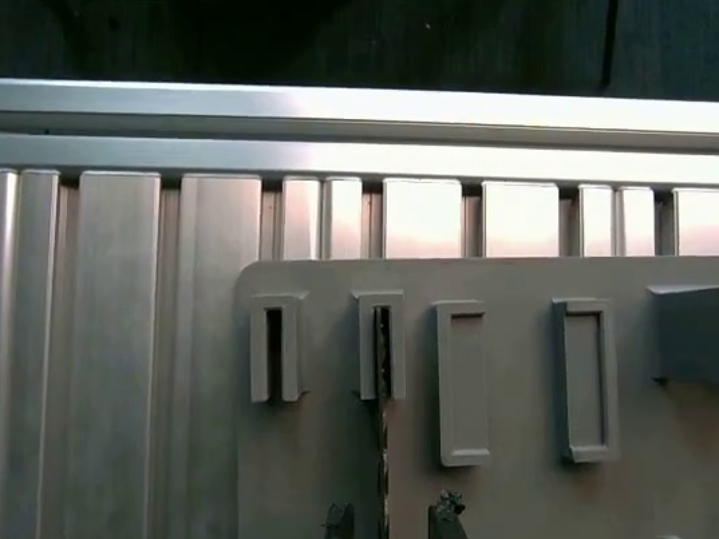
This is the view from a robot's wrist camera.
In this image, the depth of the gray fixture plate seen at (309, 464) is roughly 19 cm.
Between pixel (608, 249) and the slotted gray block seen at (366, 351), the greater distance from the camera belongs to pixel (608, 249).
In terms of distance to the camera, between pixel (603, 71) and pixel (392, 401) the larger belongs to pixel (603, 71).
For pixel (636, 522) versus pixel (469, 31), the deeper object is pixel (469, 31).
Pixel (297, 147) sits 21 cm from the camera.
